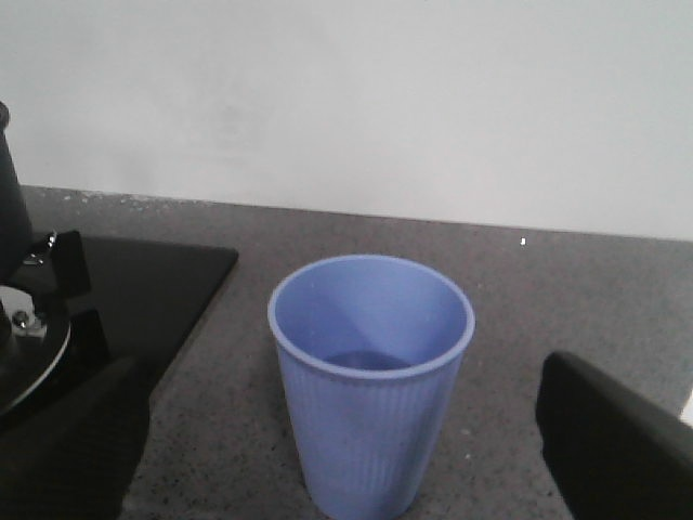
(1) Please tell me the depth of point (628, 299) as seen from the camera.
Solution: The estimated depth of point (628, 299) from the camera is 43.3 centimetres.
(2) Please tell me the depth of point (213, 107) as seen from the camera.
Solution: The estimated depth of point (213, 107) from the camera is 50.2 centimetres.
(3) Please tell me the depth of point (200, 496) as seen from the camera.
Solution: The estimated depth of point (200, 496) from the camera is 25.8 centimetres.
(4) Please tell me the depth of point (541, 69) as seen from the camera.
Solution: The estimated depth of point (541, 69) from the camera is 46.2 centimetres.
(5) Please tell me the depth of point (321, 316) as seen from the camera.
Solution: The estimated depth of point (321, 316) from the camera is 25.4 centimetres.
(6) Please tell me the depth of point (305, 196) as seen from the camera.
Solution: The estimated depth of point (305, 196) from the camera is 54.1 centimetres.
